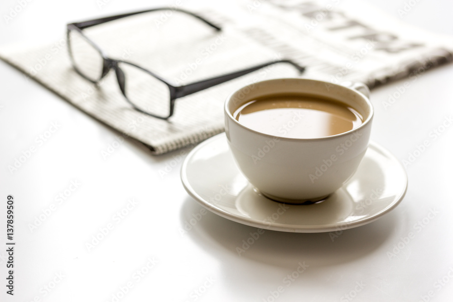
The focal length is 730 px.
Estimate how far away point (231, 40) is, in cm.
69.6
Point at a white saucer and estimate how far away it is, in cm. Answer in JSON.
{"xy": [271, 214], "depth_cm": 44.5}
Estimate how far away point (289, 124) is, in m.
0.46
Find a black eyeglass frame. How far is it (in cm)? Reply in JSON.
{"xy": [171, 88], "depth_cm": 55.8}
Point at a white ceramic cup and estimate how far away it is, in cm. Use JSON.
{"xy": [298, 155], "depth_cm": 42.9}
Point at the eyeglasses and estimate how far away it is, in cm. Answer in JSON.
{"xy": [137, 76], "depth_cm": 63.0}
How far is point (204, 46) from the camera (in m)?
0.69
